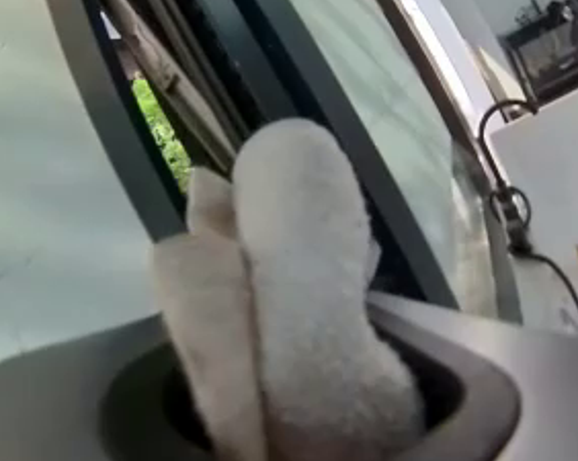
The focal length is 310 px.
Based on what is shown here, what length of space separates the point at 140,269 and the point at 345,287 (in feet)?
0.492

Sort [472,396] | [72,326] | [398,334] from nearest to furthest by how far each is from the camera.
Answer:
[472,396], [398,334], [72,326]

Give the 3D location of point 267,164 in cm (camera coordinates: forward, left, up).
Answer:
(9.0, 0.6, 1.9)

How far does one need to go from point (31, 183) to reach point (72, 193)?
2.4cm

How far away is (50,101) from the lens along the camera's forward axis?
0.512ft

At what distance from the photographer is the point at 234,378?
0.262 feet

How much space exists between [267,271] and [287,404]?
1.30 inches

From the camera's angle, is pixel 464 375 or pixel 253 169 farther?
pixel 253 169

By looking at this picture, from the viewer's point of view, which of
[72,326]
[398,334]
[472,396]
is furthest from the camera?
[72,326]

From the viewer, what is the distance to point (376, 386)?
74 millimetres

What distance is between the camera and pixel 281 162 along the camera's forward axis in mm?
88

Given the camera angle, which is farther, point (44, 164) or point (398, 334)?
point (44, 164)

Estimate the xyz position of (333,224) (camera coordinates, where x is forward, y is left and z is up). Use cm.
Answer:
(8.4, -1.2, 0.1)

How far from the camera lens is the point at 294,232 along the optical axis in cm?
8.3

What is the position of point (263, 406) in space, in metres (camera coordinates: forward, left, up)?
(0.078, 0.006, -0.045)

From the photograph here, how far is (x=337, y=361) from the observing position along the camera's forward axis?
0.075 metres

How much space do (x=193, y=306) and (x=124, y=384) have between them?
0.084ft

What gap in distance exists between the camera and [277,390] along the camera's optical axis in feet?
0.249

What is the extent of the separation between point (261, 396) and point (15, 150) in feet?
0.586

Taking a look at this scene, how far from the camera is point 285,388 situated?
0.075 metres

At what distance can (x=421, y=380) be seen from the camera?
7.9 centimetres
